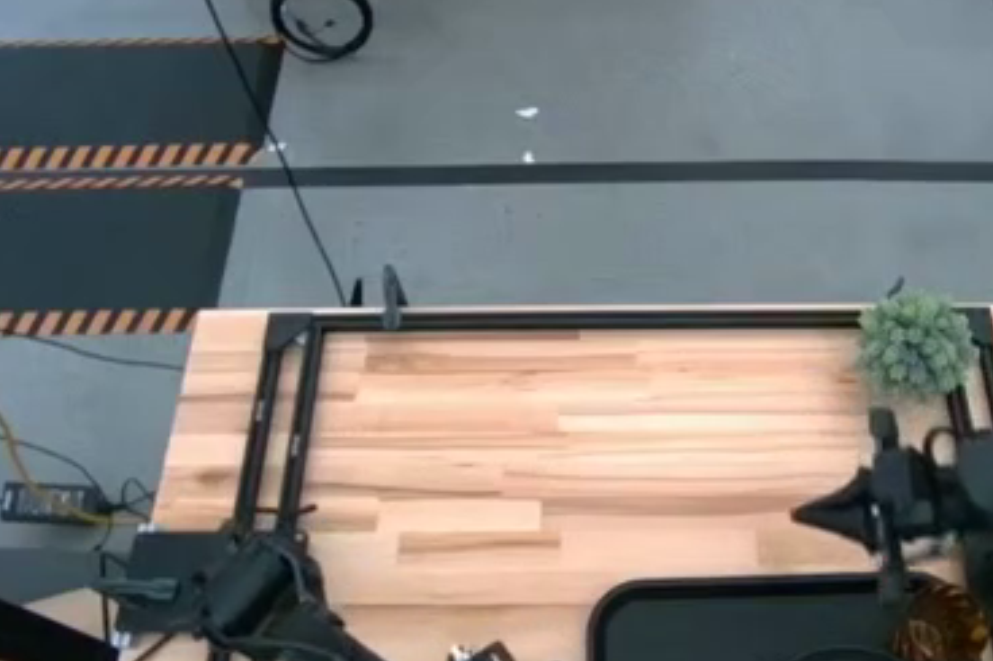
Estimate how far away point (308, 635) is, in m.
0.632
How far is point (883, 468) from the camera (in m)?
0.697
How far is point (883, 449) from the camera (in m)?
0.779
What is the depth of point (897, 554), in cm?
73.7
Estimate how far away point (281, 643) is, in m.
0.628
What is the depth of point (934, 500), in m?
0.705
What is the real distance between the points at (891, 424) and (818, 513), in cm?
10.2
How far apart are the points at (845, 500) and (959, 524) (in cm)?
9.7
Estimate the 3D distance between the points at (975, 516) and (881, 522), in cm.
7.7
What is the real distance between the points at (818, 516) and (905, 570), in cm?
9.4
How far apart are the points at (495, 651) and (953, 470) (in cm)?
44.7
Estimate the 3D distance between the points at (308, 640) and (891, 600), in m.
0.456
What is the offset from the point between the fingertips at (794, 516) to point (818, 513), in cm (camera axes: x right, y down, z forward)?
1.8, -0.4, -1.8
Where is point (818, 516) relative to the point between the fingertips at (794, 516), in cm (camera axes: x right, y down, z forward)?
1.8, -0.2, -1.9
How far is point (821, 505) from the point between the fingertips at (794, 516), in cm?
2.9
